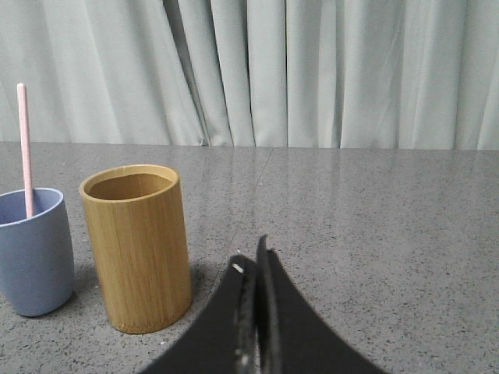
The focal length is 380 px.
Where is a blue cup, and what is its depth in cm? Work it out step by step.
Pixel: (37, 265)
Endpoints: (37, 188), (37, 315)
Span in the image = 315 − 188 = 127 px
Actual span ≈ 12.0 cm
Distance from the camera = focal length × actual span ÷ span in the image = 380 × 12.0 ÷ 127 = 35.9 cm
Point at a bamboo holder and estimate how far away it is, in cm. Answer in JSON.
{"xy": [132, 202], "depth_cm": 29.4}
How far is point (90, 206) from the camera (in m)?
0.301
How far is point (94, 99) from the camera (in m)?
0.873
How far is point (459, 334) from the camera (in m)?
0.323
